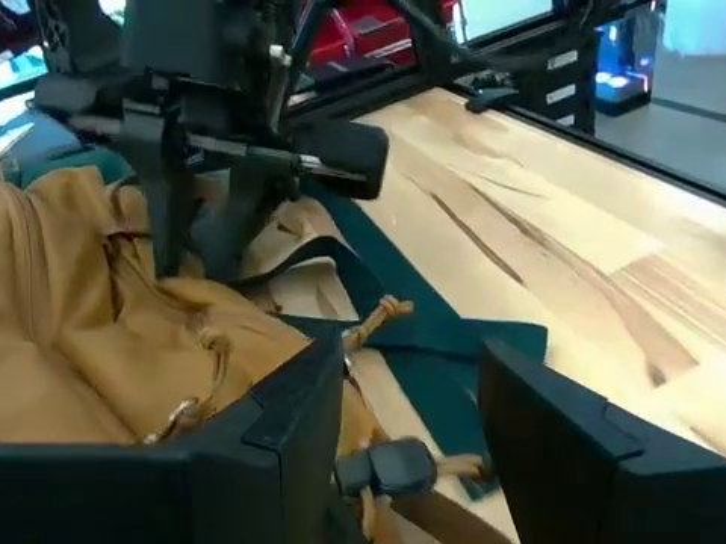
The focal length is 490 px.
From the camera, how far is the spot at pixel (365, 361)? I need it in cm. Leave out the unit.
28.8
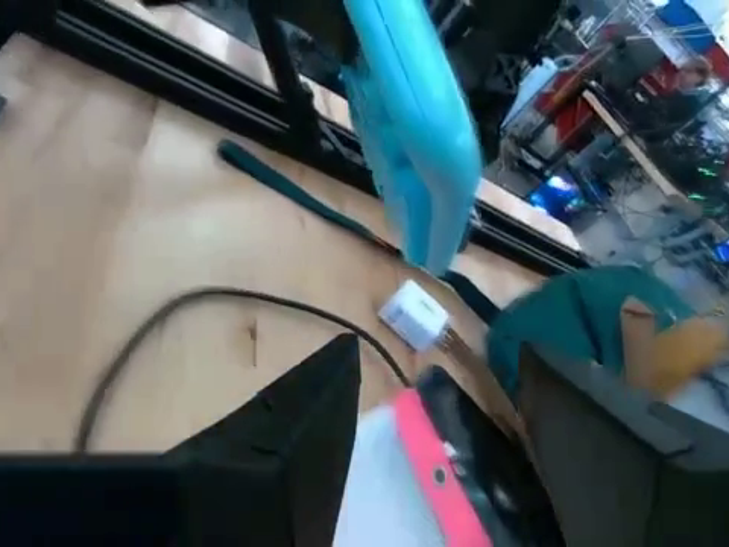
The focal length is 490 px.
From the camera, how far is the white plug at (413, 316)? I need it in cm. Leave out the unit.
36.3
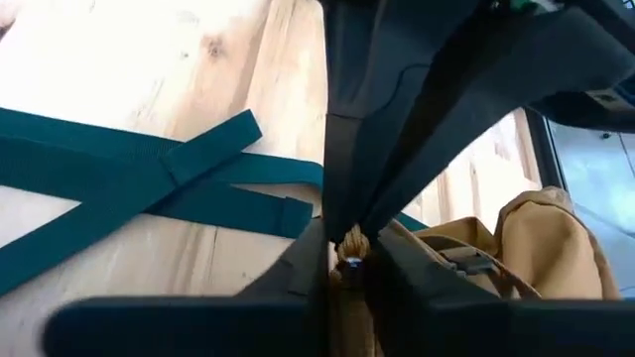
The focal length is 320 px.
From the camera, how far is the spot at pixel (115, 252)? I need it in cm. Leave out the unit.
16.1
